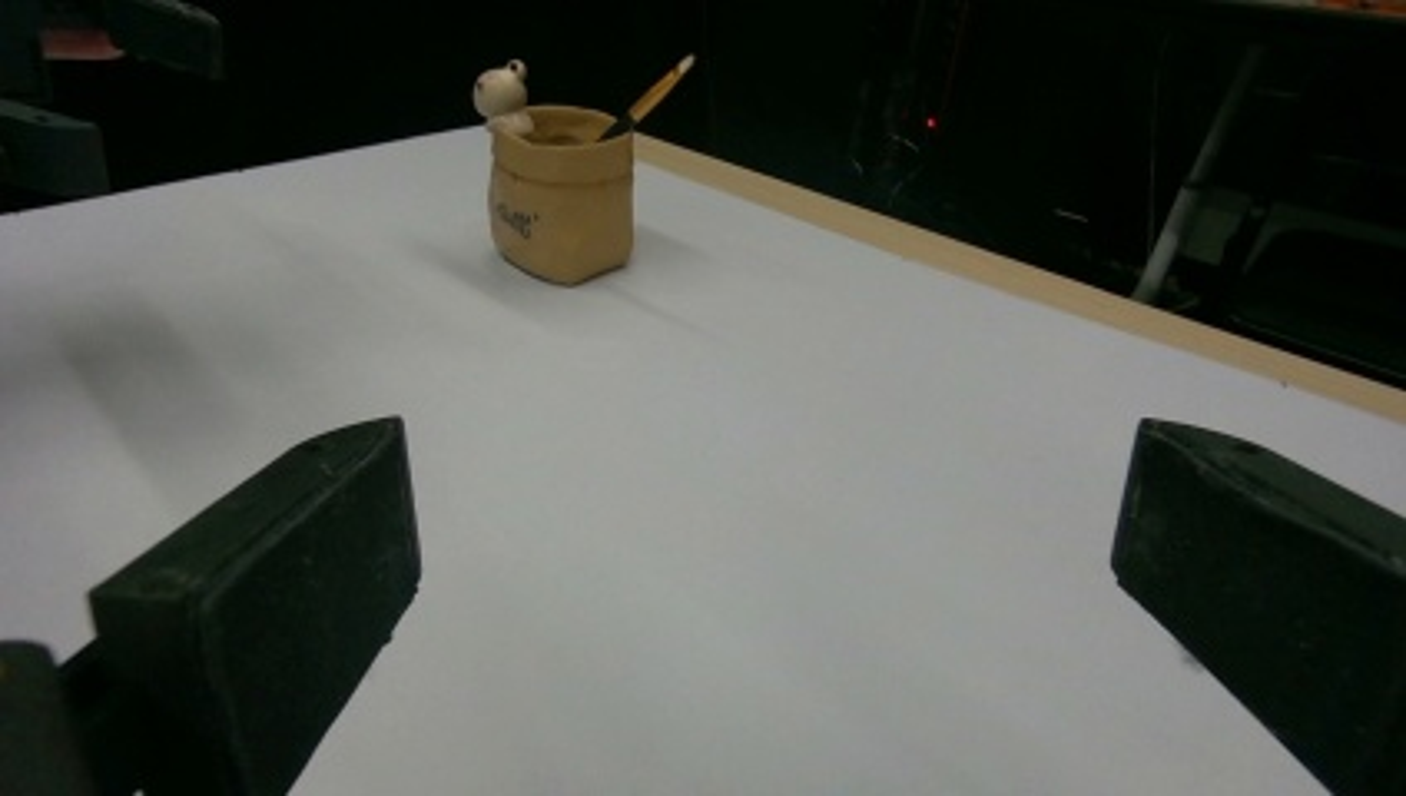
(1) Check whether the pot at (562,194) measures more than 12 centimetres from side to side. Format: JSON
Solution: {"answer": false}
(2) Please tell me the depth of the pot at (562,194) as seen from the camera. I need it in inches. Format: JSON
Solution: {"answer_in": 14.4}
